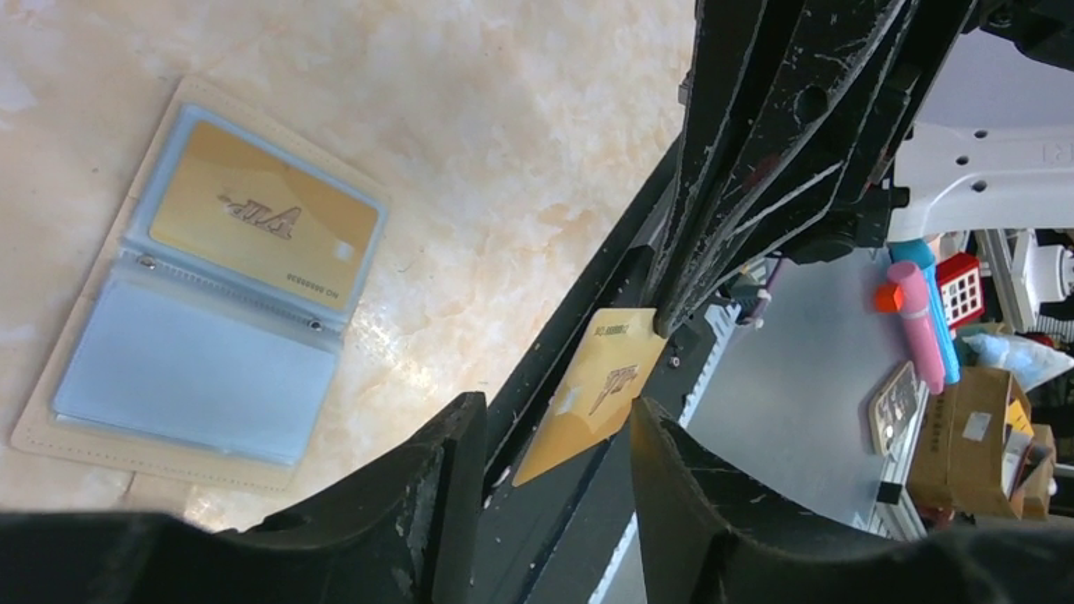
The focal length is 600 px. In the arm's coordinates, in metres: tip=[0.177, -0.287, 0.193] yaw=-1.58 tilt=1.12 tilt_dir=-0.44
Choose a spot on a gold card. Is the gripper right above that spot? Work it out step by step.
Gold card: pixel (250, 215)
Spot straight below the gripper: (308, 400)
Error right in the image ≈ -0.030 m
Error up in the image ≈ 0.081 m
Image right, in the arm's axes = (cos(yaw), sin(yaw)) = (cos(-1.58), sin(-1.58)) = (-0.009, -1.000)
Image up, in the arm's axes = (-sin(yaw), cos(yaw)) = (1.000, -0.009)
Move = error right × image right + error up × image up = -0.030 × (-0.009, -1.000) + 0.081 × (1.000, -0.009) = (0.081, 0.029) m
New position = tip + move = (0.177, -0.287) + (0.081, 0.029) = (0.258, -0.258) m
Length of the move = √(0.081² + 0.029²) = 0.086 m
Lined up (within 0.02 m)? 0.086 ≥ 0.02, so no
